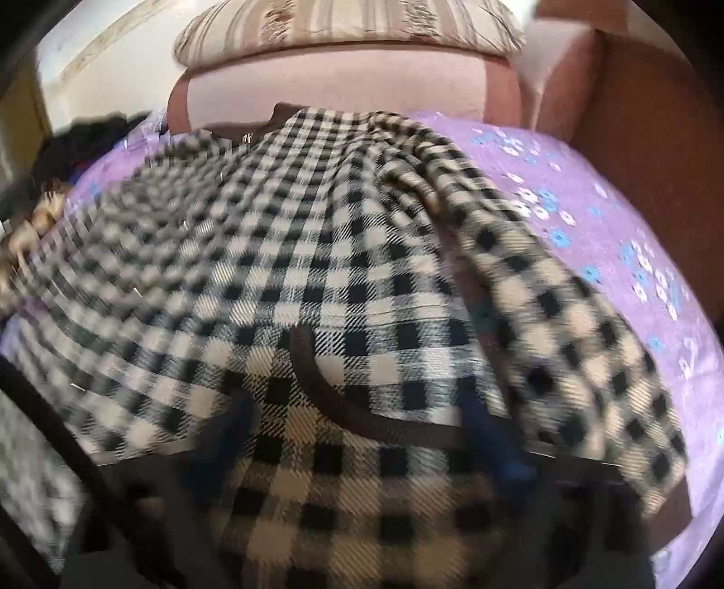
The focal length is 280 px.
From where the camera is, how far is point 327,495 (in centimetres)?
10.3

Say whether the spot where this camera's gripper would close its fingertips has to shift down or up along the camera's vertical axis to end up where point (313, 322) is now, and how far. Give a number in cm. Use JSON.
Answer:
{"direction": "up", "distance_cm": 3.0}

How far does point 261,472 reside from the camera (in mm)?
109

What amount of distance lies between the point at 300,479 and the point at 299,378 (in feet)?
0.170

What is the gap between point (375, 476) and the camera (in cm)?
10.8

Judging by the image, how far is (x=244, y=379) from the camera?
138 millimetres

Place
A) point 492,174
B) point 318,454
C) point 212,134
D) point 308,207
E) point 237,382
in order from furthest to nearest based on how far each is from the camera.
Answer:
point 212,134 → point 492,174 → point 308,207 → point 237,382 → point 318,454

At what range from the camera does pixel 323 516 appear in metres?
0.096

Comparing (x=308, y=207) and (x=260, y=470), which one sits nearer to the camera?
(x=260, y=470)

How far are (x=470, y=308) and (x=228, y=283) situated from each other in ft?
0.545

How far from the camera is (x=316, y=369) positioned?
14.1 cm

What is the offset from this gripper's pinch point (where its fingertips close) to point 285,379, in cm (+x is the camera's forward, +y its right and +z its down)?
(1.0, -3.9, -0.1)

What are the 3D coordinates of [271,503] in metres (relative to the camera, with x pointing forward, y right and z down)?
(0.099, -0.039, 0.086)

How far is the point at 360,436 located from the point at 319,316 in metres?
0.075

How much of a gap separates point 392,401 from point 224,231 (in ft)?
0.665

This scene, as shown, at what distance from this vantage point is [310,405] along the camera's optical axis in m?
0.130

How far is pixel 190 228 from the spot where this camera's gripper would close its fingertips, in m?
0.227

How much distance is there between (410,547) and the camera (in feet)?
0.275

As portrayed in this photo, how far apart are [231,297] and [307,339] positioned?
2.67 inches

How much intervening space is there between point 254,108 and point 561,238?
0.684 metres

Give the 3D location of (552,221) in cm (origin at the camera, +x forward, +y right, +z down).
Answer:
(23.8, 21.4, -9.8)

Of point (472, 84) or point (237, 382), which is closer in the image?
point (237, 382)

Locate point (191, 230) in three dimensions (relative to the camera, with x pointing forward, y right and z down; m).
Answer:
(0.227, -0.161, -0.078)

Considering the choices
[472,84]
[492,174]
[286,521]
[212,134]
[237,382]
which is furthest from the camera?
[472,84]

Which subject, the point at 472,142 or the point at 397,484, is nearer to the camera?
the point at 397,484

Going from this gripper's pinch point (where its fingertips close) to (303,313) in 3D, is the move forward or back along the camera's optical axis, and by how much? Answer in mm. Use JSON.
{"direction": "forward", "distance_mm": 36}

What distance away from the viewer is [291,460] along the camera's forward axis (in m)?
0.113
